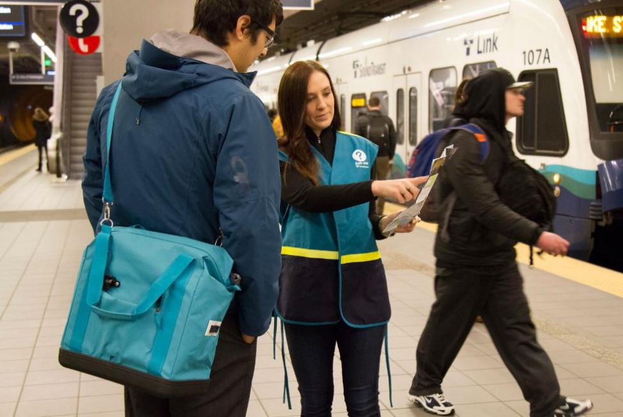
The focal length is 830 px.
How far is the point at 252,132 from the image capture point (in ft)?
6.73

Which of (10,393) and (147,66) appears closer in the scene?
(147,66)

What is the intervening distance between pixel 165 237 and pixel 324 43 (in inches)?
591

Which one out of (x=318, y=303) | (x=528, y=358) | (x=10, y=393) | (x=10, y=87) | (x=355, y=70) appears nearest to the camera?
(x=318, y=303)

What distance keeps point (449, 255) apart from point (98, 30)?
7563 mm

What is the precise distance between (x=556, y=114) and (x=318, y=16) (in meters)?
18.1

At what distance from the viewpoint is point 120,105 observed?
7.25 feet

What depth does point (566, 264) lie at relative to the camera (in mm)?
7672

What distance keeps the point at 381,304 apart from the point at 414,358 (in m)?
2.26

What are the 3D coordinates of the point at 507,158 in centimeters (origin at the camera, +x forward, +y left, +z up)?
(386, -91, 23)

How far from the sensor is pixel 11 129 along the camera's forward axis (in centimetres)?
5100

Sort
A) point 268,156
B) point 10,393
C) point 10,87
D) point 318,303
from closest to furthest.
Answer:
point 268,156 → point 318,303 → point 10,393 → point 10,87

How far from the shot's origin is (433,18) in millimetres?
11125

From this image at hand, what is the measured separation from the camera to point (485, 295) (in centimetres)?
392

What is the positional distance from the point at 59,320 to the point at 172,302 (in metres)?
4.49

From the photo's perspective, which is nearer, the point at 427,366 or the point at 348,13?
the point at 427,366

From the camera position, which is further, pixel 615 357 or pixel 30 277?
pixel 30 277

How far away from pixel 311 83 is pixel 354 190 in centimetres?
46

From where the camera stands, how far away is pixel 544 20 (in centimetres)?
852

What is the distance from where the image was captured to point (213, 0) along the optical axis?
214 centimetres

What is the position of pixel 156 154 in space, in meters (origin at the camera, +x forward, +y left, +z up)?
(2.11, 0.39, 0.14)

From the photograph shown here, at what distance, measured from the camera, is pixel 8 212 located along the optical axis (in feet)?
41.3

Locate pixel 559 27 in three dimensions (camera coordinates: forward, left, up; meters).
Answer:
(8.33, -2.48, 1.80)
